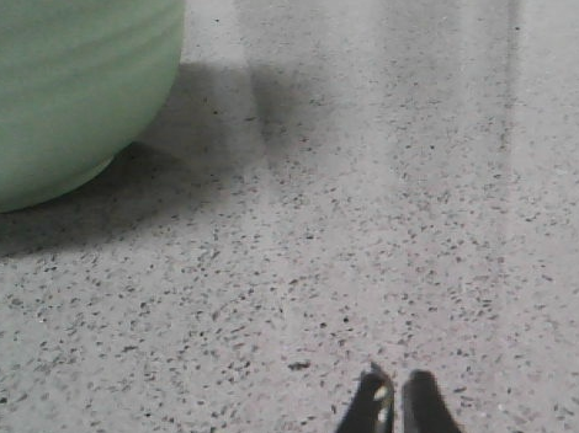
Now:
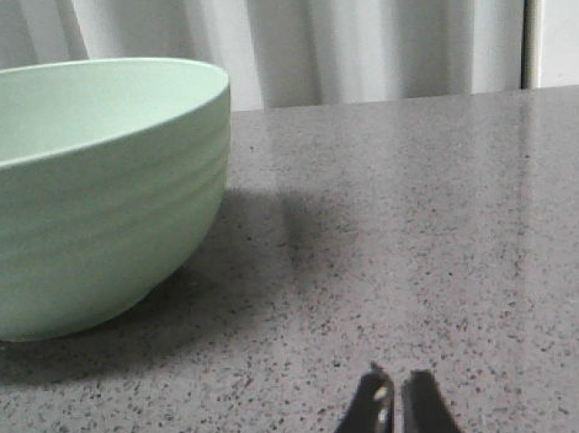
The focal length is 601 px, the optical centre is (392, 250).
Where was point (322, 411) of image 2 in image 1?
[293, 282]
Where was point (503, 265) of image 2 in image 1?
[488, 138]
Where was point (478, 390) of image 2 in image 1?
[458, 260]
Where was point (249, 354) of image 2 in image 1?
[216, 227]
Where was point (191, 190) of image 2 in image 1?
[140, 42]
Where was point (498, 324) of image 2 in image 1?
[481, 196]
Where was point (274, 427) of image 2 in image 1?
[242, 297]
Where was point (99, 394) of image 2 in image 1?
[54, 267]
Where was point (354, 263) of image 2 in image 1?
[328, 137]
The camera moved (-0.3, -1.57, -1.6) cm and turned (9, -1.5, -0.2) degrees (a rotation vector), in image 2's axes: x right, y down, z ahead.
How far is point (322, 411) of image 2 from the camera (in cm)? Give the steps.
Same point in image 1: (293, 282)
Lens distortion: small
Corrected for the turn = (293, 282) rotated by (-9, 1.5, 0.2) degrees = (307, 378)
Shift in y = 378 − 411 = -33 px
Pixels from centre = 378 − 250 = 128 px
Depth = (focal length × move down − pixels from centre × move ahead) ÷ shift = (601 × (-1.57) − 128 × (-1.6)) ÷ (-33) = (-943.57 − (-204.8)) ÷ (-33) = -738.77 ÷ (-33) = 22.4 cm
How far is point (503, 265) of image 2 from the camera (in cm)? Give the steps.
Same point in image 1: (488, 138)
Lens distortion: small
Corrected for the turn = (488, 138) rotated by (-9, 1.5, 0.2) degrees = (503, 234)
Shift in y = 234 − 265 = -31 px
Pixels from centre = 234 − 250 = -16 px
Depth = (focal length × move down − pixels from centre × move ahead) ÷ shift = (601 × (-1.57) − (-16) × (-1.6)) ÷ (-31) = (-943.57 − 25.6) ÷ (-31) = -969.17 ÷ (-31) = 31.3 cm
